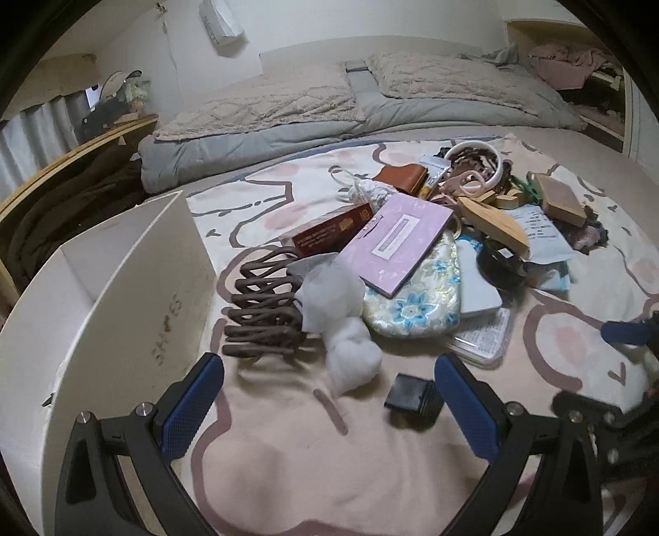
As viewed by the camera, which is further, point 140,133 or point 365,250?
point 140,133

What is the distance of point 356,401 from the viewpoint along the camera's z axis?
0.147 meters

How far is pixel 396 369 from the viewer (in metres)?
0.156

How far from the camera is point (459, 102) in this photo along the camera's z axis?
0.617 metres

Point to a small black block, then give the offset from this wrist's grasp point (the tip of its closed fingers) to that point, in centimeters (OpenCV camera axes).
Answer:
(412, 398), offset (4.7, 2.8, -0.8)

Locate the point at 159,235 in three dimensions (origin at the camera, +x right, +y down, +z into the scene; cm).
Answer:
(-13.4, -3.8, 16.8)

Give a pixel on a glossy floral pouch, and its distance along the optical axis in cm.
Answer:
(416, 301), 16.3 cm

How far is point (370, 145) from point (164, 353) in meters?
0.473

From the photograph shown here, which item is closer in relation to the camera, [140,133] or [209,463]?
[209,463]

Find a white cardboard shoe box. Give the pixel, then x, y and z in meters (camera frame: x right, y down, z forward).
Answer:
(124, 297), at (-0.126, 0.009, 0.120)

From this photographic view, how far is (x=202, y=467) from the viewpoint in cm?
12.2

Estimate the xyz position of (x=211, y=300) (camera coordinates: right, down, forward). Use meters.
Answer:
(-0.122, 0.019, 0.246)

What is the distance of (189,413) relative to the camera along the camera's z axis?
74 mm

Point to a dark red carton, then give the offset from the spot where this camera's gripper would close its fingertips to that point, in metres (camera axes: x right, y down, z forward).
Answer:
[330,233], offset (0.003, -0.080, 0.100)

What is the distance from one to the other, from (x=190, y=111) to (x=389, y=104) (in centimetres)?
66.5

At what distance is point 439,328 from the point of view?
0.478ft

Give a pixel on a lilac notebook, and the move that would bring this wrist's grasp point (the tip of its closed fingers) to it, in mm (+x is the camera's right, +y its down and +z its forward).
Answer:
[396, 243], offset (55, -66, 65)

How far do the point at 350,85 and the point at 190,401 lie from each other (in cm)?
95.7

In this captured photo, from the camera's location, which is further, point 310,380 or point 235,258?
point 235,258

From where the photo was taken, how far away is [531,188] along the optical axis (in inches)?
8.17

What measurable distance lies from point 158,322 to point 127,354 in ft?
0.143

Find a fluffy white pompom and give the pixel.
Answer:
[346,330]

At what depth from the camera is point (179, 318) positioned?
185 millimetres
